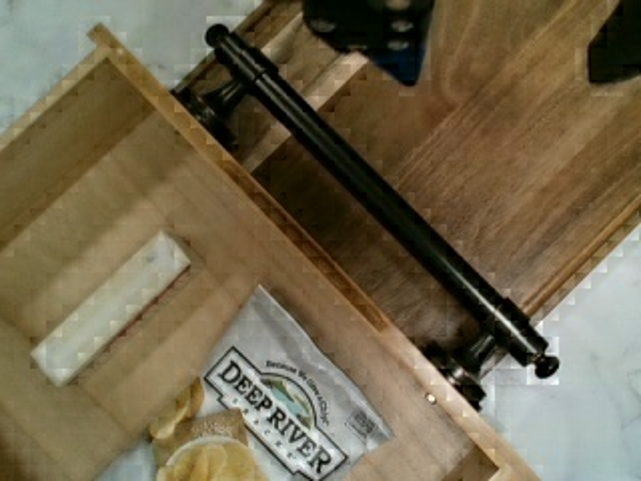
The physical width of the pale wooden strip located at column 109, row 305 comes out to 30 millimeters.
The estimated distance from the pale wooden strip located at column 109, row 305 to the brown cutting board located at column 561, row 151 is 326 millimeters.
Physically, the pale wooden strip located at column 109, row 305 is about 111 millimeters in length.
